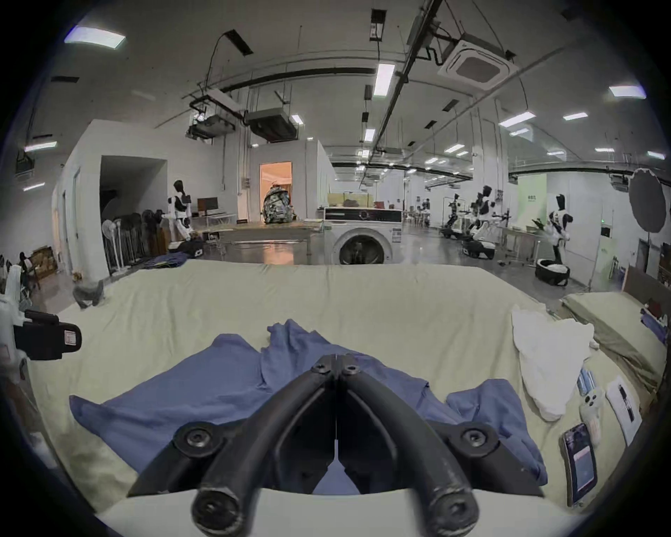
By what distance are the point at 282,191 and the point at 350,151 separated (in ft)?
24.19

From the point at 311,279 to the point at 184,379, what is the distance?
0.57 m

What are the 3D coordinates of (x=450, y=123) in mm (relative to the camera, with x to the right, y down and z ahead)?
(4084, -5183, 5086)

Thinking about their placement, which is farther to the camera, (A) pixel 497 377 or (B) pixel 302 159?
(B) pixel 302 159

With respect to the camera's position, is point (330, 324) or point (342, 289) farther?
point (342, 289)

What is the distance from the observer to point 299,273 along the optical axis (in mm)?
845

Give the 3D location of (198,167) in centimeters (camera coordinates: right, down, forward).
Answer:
(-396.2, -292.7, 439.6)

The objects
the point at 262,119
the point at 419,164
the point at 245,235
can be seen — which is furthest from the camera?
the point at 419,164

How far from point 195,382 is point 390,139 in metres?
9.25

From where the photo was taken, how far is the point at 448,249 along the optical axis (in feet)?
14.80

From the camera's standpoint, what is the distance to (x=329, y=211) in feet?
4.68

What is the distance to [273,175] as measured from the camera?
6.32 meters

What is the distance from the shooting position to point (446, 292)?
639 millimetres

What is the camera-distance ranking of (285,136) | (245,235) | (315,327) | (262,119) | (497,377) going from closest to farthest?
(497,377) → (315,327) → (245,235) → (262,119) → (285,136)

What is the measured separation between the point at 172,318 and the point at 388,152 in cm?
842.5

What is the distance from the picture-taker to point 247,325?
46.3 cm

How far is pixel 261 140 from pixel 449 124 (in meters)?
6.83

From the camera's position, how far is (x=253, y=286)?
69.6 cm

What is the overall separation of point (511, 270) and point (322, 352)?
4.10 meters

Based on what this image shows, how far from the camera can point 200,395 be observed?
0.25 metres

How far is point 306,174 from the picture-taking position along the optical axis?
19.376 ft

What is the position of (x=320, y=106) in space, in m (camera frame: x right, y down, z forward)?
(-0.555, -6.115, 5.898)

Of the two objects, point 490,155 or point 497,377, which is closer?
point 497,377
